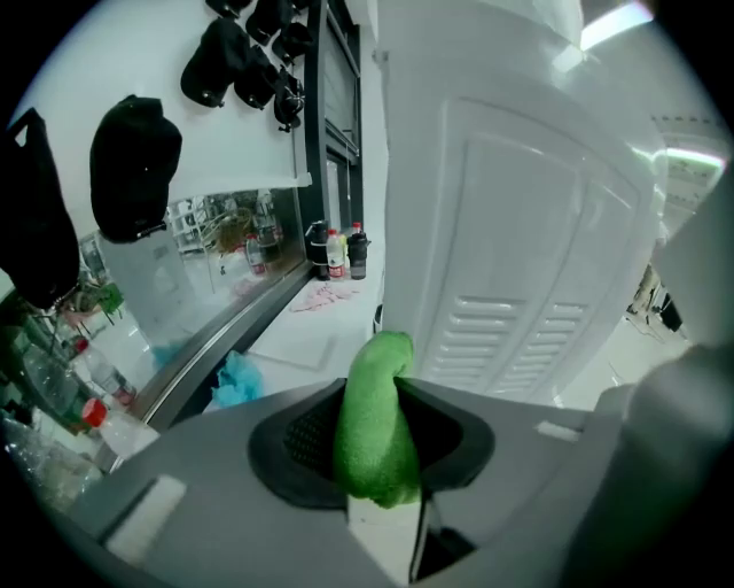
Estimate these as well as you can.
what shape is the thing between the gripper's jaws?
it's long and rounded, with a bend near the top.
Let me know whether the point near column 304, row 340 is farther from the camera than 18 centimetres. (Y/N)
Y.
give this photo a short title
gripper in a cluttered white room
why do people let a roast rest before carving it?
resting helps the meat hold onto its juices when it's cut.
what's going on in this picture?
a fisheye view shows a gripper holding a soft green object beside a white vented panel, with black caps on the wall and plastic bottles around.
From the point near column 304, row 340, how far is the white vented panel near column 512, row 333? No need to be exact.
~44 centimetres.
